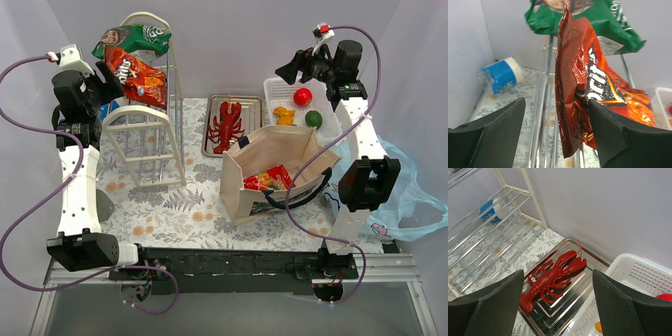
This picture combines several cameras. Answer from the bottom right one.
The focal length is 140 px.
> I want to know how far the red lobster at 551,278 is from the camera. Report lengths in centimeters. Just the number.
49.6
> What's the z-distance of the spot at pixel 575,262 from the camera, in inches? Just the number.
21.0
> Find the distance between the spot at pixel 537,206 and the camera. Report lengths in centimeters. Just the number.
58.7
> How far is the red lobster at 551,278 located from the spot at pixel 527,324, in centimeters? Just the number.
16.8
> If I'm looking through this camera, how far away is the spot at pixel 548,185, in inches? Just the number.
19.5
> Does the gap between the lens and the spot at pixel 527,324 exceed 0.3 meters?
yes
